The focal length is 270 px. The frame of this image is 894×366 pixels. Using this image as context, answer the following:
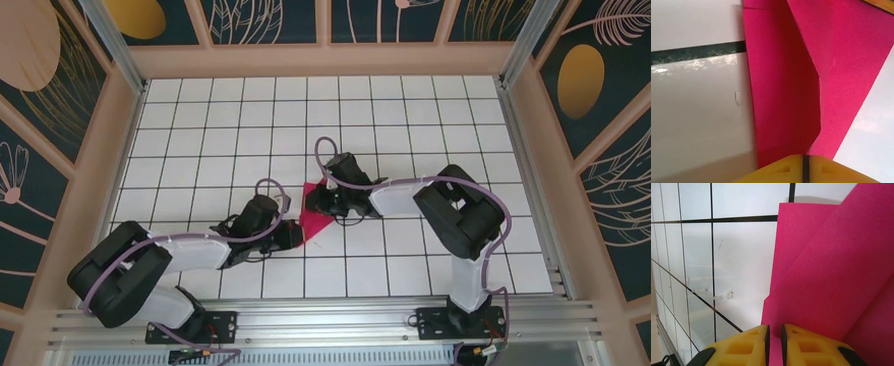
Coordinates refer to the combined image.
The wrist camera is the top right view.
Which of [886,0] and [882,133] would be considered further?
[882,133]

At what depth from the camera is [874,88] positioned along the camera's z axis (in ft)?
0.43

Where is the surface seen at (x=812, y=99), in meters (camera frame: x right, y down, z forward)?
(0.016, 0.003, 0.106)

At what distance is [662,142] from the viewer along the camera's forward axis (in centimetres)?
8.3

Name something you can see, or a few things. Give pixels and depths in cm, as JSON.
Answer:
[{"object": "paper", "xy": [790, 83], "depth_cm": 10.2}]

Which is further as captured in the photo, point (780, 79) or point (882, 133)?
point (882, 133)

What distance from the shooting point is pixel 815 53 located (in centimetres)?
10.6

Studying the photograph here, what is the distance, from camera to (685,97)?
0.09 meters

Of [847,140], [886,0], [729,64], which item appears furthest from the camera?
[847,140]

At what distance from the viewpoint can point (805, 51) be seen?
0.10 m

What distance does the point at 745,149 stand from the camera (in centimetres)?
9.7

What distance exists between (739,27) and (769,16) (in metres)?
0.01

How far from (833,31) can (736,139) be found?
0.196 feet

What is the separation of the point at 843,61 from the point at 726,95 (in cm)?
5.5

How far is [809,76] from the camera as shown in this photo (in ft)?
0.34

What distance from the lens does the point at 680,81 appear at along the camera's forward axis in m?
0.08

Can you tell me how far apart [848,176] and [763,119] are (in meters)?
0.04

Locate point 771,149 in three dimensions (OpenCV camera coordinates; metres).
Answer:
(0.000, 0.021, 0.100)
